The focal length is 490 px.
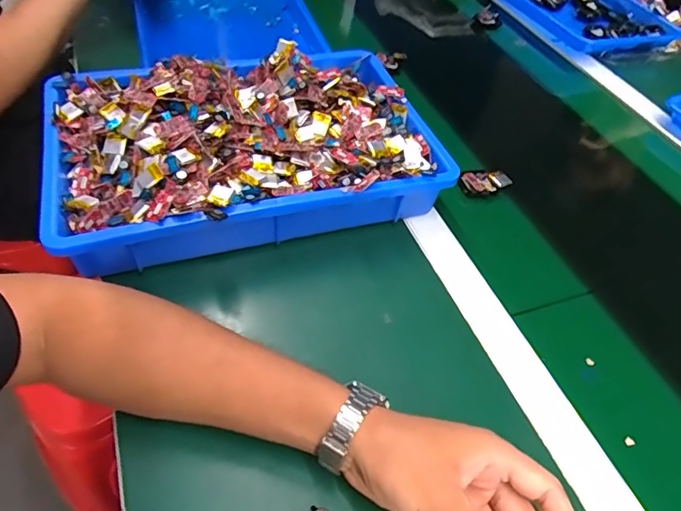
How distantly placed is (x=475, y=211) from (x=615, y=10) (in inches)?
22.95

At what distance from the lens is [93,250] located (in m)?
0.388

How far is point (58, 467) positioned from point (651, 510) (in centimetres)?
72.6

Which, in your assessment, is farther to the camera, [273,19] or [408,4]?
[408,4]

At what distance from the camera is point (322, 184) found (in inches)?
17.49

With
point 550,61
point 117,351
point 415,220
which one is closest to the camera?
point 117,351

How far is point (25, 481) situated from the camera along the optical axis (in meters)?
0.954

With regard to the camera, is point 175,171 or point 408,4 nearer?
point 175,171

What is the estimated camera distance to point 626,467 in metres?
0.413

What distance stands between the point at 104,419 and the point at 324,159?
46.8 centimetres

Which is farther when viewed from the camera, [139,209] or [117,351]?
[139,209]

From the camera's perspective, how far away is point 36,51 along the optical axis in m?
0.566

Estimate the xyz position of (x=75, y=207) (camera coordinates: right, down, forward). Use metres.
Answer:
(-0.224, -0.040, 0.413)

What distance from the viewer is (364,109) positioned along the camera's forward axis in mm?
518

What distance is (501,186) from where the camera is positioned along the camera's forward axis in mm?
553

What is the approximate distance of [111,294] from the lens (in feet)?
1.114

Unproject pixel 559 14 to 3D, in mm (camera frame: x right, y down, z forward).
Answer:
(379, -418, 859)

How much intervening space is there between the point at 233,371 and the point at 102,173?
23.6cm

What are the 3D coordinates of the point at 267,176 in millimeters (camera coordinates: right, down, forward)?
(-65, -71, 441)

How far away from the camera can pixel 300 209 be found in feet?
1.422

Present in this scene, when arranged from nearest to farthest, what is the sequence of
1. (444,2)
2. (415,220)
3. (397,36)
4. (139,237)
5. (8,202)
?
(139,237)
(415,220)
(8,202)
(444,2)
(397,36)

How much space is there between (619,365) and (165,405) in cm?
37.0

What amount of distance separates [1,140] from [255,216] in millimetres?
500
